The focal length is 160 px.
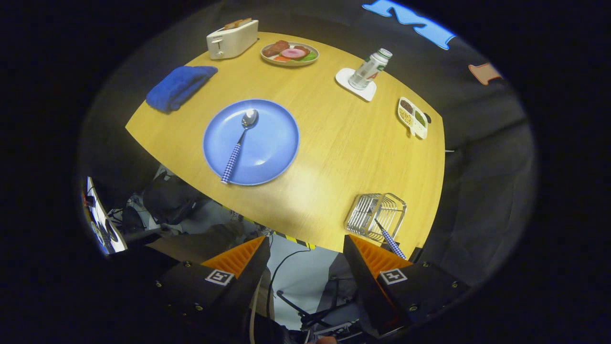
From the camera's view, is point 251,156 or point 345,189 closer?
point 251,156

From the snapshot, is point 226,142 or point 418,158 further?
point 418,158

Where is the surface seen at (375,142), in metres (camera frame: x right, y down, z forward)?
(0.183, -0.113, 0.394)

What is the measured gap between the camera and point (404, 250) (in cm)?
37.0

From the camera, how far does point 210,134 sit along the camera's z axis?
27.4 cm

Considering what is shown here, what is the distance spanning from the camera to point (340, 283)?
1094 mm

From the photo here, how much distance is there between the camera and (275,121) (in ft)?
1.07

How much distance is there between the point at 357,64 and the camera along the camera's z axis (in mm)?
448

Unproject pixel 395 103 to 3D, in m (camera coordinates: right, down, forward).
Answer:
(0.316, -0.312, 0.448)

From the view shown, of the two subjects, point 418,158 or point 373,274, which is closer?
point 373,274

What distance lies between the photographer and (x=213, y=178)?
0.29 m

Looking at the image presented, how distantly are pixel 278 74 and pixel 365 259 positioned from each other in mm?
514

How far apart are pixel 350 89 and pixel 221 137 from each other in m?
0.40

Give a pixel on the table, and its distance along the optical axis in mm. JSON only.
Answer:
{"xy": [334, 157], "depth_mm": 359}

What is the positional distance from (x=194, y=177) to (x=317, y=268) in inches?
53.76

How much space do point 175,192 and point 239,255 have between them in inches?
24.65

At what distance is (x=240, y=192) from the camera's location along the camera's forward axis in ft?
0.98

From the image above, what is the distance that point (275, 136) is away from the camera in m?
0.32
